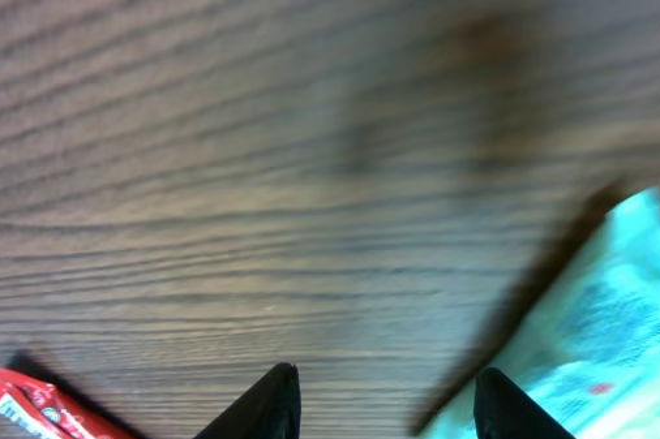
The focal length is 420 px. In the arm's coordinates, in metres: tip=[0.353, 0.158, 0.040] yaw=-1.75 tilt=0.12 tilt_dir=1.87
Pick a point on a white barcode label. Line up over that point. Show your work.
White barcode label: at (8, 408)
Spot straight below the gripper: (408, 272)
Gap right in the image ≈ -0.175 m
Gap up in the image ≈ -0.079 m
Image right, in the arm's axes = (cos(yaw), sin(yaw)) = (cos(-1.75), sin(-1.75)) = (-0.178, -0.984)
Image up, in the arm's axes = (-sin(yaw), cos(yaw)) = (0.984, -0.178)
Move = gap right · image right + gap up · image up = -0.175 · (-0.178, -0.984) + (-0.079) · (0.984, -0.178) = (-0.047, 0.186) m
Goal = tip + move = (0.353, 0.158) + (-0.047, 0.186) = (0.306, 0.344) m
Length of the move = √((-0.047)² + 0.186²) = 0.192 m
Lined up to begin with (within 0.02 m)? 0.192 ≥ 0.02, so no
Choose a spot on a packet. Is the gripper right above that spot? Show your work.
Packet: at (654, 360)
Spot straight below the gripper: (408, 272)
Gap right in the image ≈ 0.074 m
Gap up in the image ≈ -0.014 m
Image right, in the arm's axes = (cos(yaw), sin(yaw)) = (cos(-1.75), sin(-1.75)) = (-0.178, -0.984)
Image up, in the arm's axes = (-sin(yaw), cos(yaw)) = (0.984, -0.178)
Move = gap right · image right + gap up · image up = 0.074 · (-0.178, -0.984) + (-0.014) · (0.984, -0.178) = (-0.027, -0.070) m
Goal = tip + move = (0.353, 0.158) + (-0.027, -0.070) = (0.326, 0.088) m
Length of the move = √((-0.027)² + (-0.070)²) = 0.075 m
Lined up (within 0.02 m)? 0.075 ≥ 0.02, so no
